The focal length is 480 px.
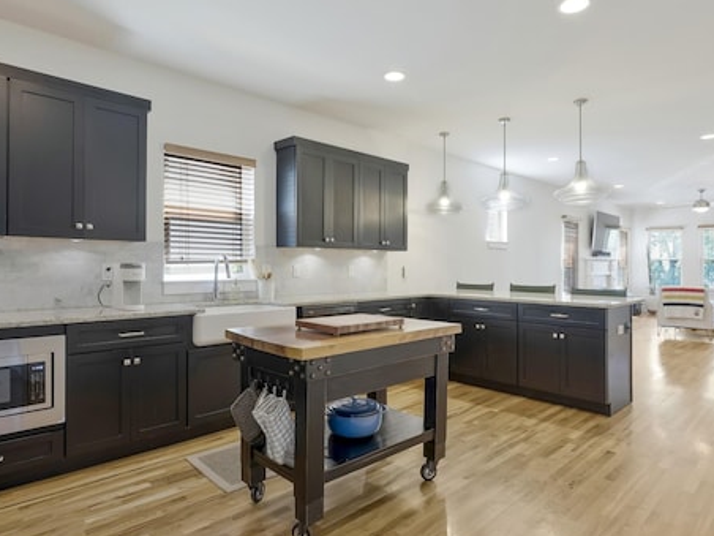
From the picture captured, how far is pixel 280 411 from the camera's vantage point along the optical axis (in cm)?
230

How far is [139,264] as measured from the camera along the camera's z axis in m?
3.49

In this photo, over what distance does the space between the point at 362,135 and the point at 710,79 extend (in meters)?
3.26

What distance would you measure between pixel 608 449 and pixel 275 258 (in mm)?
3097

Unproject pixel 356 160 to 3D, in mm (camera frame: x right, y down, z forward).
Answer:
(-3, -1078, 4785)

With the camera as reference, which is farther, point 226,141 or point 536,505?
point 226,141

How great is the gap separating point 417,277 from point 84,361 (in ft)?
13.2

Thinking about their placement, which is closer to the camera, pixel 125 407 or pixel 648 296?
pixel 125 407

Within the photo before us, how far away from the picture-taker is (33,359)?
272 centimetres

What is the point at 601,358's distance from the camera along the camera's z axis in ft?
12.7

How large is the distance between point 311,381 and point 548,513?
1.40m

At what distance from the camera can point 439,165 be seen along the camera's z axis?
642 cm

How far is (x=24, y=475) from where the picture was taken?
109 inches

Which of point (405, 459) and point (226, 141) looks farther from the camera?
point (226, 141)

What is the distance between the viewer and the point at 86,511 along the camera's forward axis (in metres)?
2.46

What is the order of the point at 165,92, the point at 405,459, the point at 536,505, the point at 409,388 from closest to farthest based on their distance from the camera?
the point at 536,505
the point at 405,459
the point at 165,92
the point at 409,388

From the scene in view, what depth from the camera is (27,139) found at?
296 cm

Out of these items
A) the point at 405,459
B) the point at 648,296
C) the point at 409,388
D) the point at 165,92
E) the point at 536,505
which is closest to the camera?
the point at 536,505

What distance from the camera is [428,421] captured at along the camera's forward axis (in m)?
2.74

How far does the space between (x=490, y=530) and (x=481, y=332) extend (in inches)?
104

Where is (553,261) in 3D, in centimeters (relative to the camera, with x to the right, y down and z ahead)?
(372, -12, 892)

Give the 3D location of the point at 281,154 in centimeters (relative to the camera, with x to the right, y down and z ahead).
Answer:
(-70, -106, 448)

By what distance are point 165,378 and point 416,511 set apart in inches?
72.6
